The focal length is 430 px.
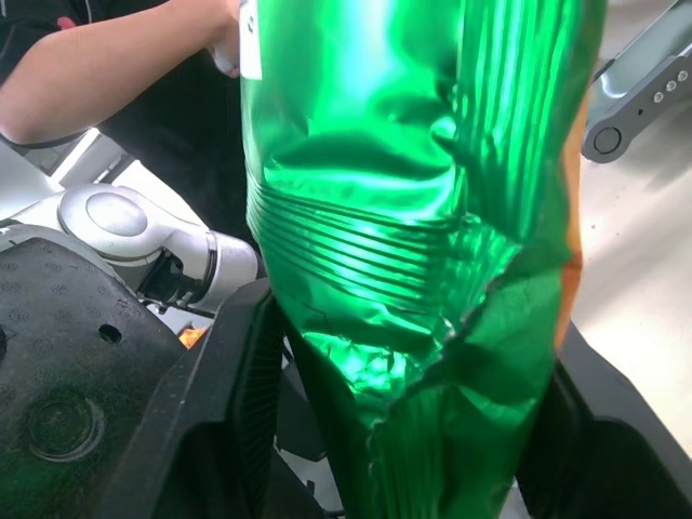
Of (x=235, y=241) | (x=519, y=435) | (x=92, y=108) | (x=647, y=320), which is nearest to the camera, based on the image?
(x=519, y=435)

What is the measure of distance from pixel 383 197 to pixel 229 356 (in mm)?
35

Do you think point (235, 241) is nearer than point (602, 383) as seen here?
No

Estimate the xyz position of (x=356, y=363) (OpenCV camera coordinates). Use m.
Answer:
(0.002, 0.016, 0.065)

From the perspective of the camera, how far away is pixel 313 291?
68mm

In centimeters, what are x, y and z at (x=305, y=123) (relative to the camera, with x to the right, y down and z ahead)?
(-0.6, -2.1, 6.6)

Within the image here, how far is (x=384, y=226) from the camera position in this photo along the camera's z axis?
6.2 centimetres

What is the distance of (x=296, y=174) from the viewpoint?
68mm

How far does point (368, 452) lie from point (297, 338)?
0.068ft

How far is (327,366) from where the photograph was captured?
0.067 metres

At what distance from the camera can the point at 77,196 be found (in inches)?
10.55

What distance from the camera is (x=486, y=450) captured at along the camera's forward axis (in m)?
0.063

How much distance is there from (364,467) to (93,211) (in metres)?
0.264

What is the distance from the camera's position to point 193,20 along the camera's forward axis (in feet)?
1.558

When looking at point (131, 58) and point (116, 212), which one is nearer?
point (116, 212)

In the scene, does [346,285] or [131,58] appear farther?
[131,58]

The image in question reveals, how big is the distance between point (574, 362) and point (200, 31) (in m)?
0.538

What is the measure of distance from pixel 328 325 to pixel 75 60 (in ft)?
1.764

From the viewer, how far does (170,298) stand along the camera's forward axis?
11.83 inches

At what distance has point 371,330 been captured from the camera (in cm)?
6.4

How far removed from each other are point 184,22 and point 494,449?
0.541 metres

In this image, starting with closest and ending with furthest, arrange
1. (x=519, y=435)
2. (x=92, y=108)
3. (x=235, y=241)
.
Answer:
(x=519, y=435), (x=235, y=241), (x=92, y=108)

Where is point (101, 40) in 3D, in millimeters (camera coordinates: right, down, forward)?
(-264, -237, 462)
